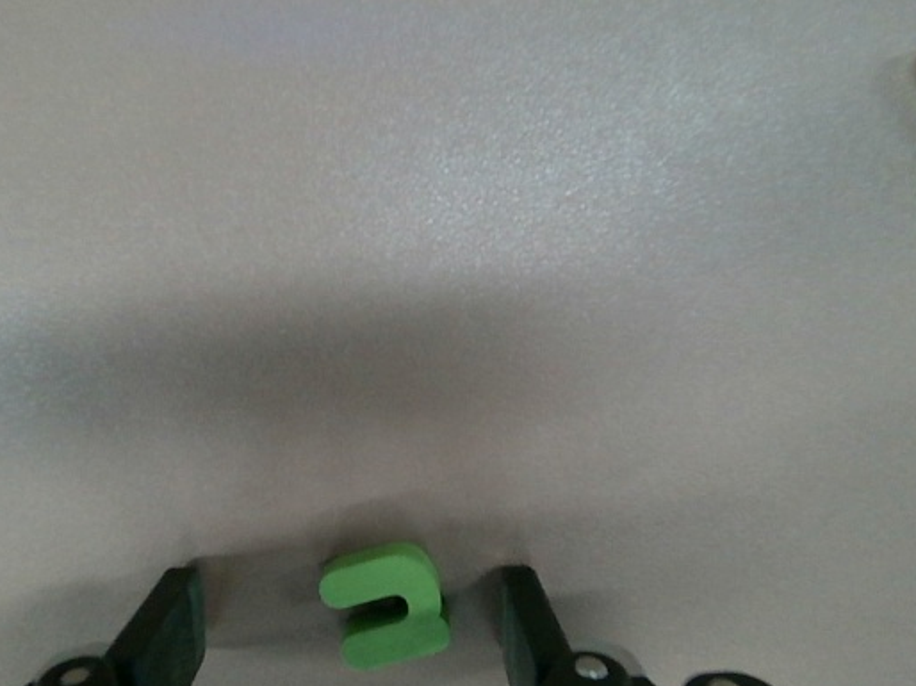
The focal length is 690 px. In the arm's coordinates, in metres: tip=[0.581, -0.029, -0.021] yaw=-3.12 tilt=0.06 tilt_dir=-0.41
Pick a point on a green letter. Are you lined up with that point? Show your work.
Green letter: pixel (419, 576)
Where the gripper would land: (350, 592)
Error right in the picture: about 0.017 m
Error up in the picture: about 0.013 m
Picture right, in the arm's axes = (cos(yaw), sin(yaw)) = (cos(-3.12), sin(-3.12)) = (-1.000, -0.022)
Picture up, in the arm's axes = (-sin(yaw), cos(yaw)) = (0.022, -1.000)
Move = error right * picture right + error up * picture up = 0.017 * (-1.000, -0.022) + 0.013 * (0.022, -1.000) = (-0.017, -0.013) m
New position = tip + move = (0.581, -0.029) + (-0.017, -0.013) = (0.564, -0.042) m
Distance to move = sqrt((-0.017)^2 + (-0.013)^2) = 0.021 m
Lined up (within 0.02 m)? 0.021 >= 0.02, so no
